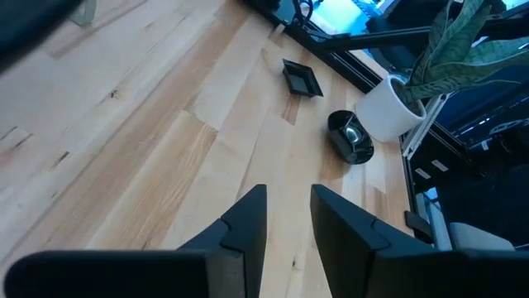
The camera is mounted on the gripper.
1. How do I reposition the tool tip sideways and up or down so it's aimed at the small square black plate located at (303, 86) in millimetres?
right 48 mm, then up 8 mm
2. Measure the sideways offset of the white pot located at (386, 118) from the jaws. I need it in millimetres.
right 189 mm
3. Distance from the jaw tips to the white pot along the approach axis in millimetres?
341 mm
4. If I'm looking through this camera, how far away is the small square black plate in millimetres?
425 mm
